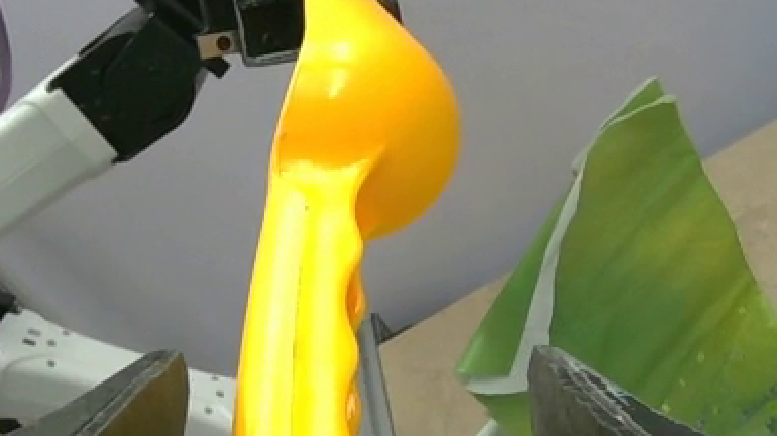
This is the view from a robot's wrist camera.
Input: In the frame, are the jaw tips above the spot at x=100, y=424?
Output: Yes.
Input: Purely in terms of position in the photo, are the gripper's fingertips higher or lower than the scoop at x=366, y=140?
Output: In the photo, the gripper's fingertips appear lower than the scoop at x=366, y=140.
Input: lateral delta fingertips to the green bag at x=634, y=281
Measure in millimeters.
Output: 102 mm right or so.
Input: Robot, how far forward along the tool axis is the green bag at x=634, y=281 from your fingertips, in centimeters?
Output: 10.1 cm more.
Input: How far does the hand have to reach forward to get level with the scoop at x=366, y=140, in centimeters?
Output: Estimated 5.2 cm.
